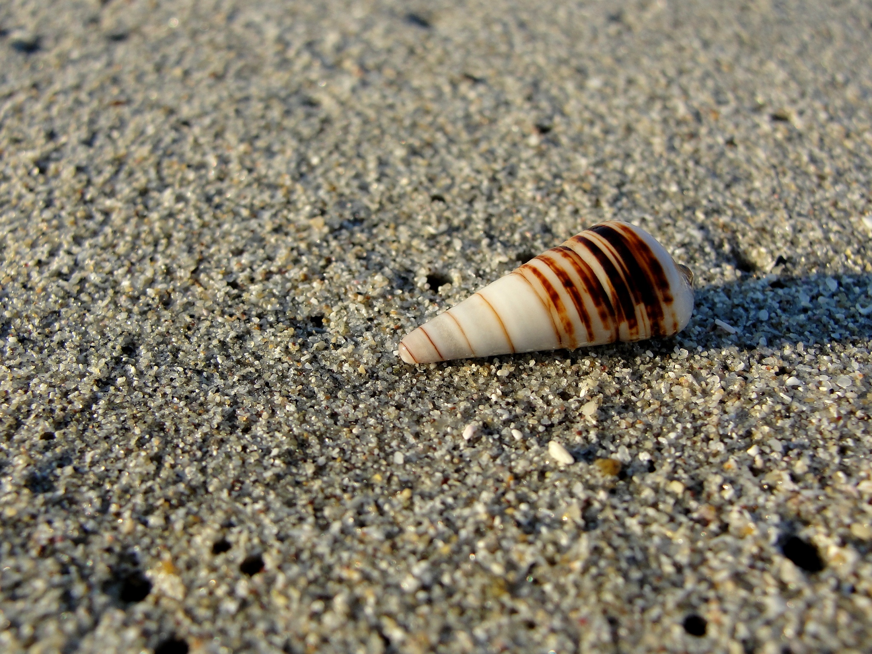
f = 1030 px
<question>If you measured from the camera, would the point at (239, 154) or the point at (326, 541) be closer?</question>
<answer>the point at (326, 541)</answer>
<question>I'd like the distance from the camera to the seashell. Measure in m.</question>
<answer>0.082 m</answer>
<question>Depth to the point at (759, 489), please. Measure in m.</question>
<answer>0.075 m</answer>
<question>What depth does the camera see the point at (159, 291) at? Measure in m.</question>
<answer>0.091 m</answer>
<question>Now find how far the point at (759, 489) is from the seashell @ (567, 302). Measure in m.</question>
<answer>0.020 m</answer>
<question>How far apart are the point at (239, 154) and the point at (159, 291) in real space, point to point? Measure in m.</question>
<answer>0.020 m</answer>
